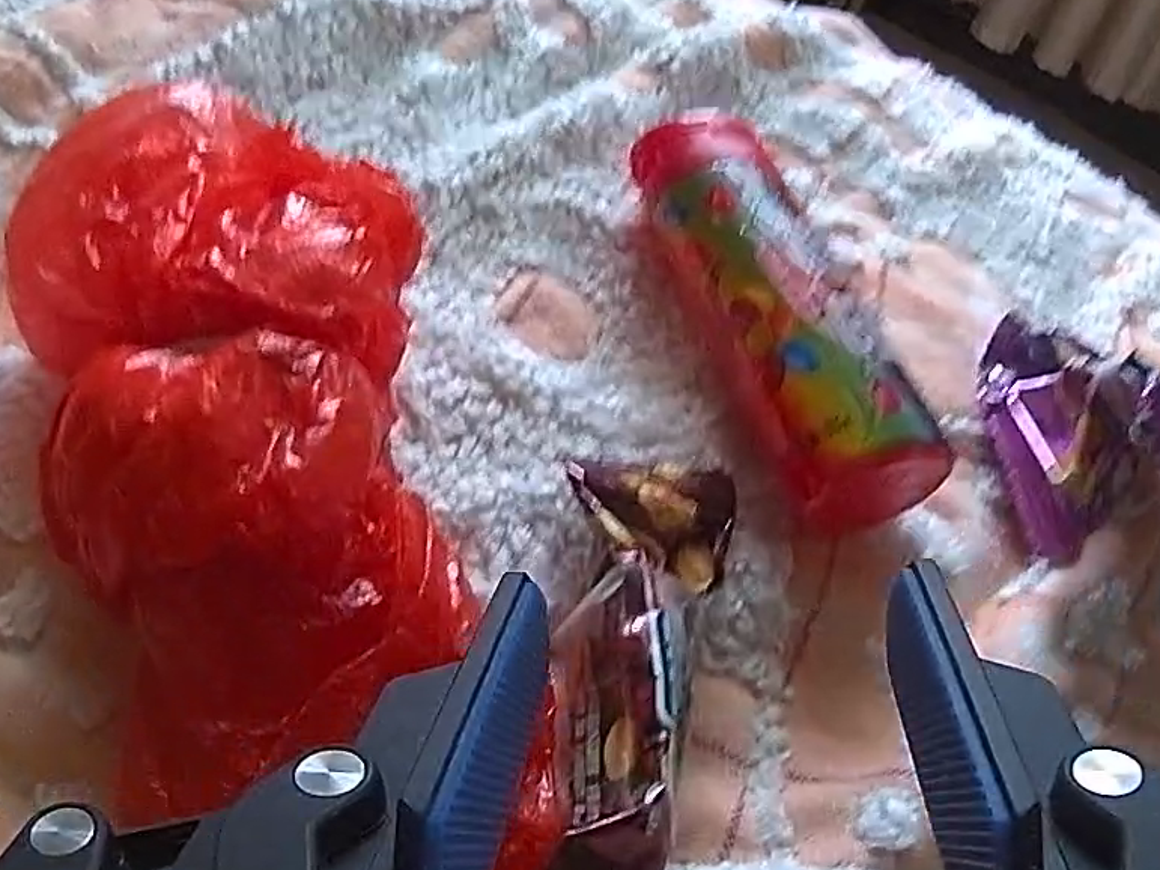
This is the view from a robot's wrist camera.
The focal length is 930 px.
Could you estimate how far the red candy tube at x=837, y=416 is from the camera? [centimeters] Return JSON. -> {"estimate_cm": 15.8}
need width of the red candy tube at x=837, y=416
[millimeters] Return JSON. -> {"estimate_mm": 29}
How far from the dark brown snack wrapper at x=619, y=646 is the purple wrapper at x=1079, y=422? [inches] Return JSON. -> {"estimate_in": 4.1}
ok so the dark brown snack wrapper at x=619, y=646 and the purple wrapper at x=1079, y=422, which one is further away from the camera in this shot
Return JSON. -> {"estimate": "purple wrapper"}
